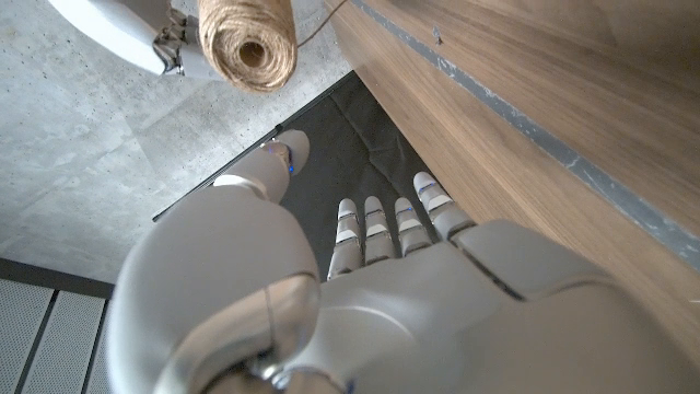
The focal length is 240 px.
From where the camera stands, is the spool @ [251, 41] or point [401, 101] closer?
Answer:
spool @ [251, 41]
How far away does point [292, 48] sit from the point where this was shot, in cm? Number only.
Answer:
18.0
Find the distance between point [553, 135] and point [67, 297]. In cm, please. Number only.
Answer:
173.9
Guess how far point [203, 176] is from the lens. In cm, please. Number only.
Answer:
103.8
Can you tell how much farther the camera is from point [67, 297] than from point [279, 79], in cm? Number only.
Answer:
90.2
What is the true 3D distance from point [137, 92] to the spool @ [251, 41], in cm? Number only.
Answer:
85.7
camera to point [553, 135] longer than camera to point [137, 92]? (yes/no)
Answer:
No.
